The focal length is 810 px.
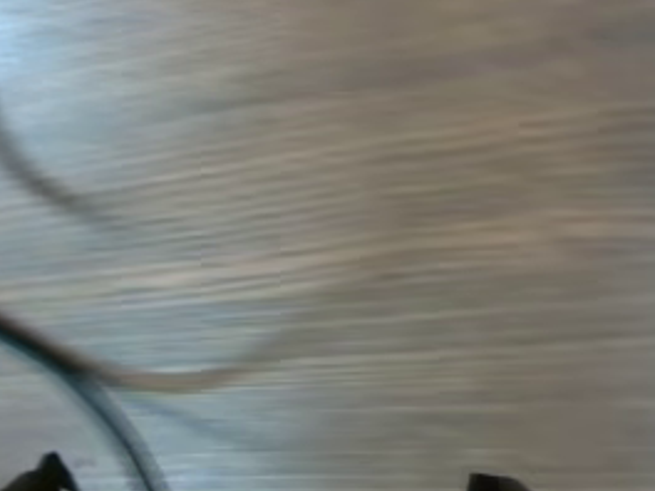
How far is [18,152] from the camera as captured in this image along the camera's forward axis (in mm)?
211

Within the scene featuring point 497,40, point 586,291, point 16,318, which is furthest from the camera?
point 16,318

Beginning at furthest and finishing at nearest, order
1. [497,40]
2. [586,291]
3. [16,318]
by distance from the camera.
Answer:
[16,318], [586,291], [497,40]

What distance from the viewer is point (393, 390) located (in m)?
0.223

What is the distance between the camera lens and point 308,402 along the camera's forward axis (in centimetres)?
22.8

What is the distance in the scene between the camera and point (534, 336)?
210 millimetres

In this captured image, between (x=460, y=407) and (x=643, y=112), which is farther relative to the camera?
(x=460, y=407)

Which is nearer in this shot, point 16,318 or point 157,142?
point 157,142

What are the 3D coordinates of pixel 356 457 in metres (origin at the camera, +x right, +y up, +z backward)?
(0.008, -0.060, -0.233)

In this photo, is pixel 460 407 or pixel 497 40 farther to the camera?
pixel 460 407

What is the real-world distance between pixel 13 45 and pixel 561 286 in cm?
15.1

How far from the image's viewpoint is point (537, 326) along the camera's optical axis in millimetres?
209

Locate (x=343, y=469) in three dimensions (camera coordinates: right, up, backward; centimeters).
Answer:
(0.4, -6.5, -23.6)

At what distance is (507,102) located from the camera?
18.8 cm

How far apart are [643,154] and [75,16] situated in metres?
0.140

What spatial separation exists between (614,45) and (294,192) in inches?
3.21

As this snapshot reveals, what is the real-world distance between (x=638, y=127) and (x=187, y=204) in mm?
111

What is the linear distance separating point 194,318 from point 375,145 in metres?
0.071

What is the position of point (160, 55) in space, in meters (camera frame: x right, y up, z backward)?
(-0.041, 0.047, -0.195)

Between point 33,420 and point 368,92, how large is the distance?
0.146 meters

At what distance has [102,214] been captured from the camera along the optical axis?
0.703ft

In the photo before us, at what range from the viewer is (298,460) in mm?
236

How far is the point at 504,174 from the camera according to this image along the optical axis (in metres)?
0.195
